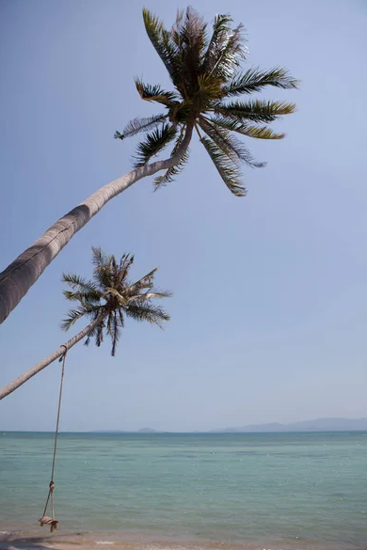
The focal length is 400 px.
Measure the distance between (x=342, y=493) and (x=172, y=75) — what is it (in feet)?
64.9

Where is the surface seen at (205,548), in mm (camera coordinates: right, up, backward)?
(564, -7002, -10331)

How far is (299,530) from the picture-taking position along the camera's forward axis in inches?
483

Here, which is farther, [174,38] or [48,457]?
[48,457]

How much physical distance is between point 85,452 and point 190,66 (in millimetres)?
49259

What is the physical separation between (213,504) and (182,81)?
1545cm

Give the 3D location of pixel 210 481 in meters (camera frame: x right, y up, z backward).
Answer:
(1.54, -11.88, -23.18)

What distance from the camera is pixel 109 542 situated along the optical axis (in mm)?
10661

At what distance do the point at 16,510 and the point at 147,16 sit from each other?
16.2m

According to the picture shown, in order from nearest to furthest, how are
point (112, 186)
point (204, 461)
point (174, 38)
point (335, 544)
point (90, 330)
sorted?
point (112, 186)
point (174, 38)
point (335, 544)
point (90, 330)
point (204, 461)

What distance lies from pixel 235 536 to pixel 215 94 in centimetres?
1180

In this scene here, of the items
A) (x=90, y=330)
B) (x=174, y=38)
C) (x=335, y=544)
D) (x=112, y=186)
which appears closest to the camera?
(x=112, y=186)

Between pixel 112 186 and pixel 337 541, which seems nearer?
pixel 112 186

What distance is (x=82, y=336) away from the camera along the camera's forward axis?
1389cm

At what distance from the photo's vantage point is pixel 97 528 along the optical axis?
1211 cm

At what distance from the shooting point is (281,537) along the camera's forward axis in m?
11.5

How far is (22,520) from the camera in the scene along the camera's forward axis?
13.0 m

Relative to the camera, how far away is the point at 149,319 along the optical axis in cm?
1761

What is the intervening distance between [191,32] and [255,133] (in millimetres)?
2669

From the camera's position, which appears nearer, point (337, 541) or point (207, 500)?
point (337, 541)

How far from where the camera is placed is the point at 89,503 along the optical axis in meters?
16.1

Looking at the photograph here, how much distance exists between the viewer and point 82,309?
1677cm

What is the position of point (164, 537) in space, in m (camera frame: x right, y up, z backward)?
(-0.54, -7.40, -11.38)
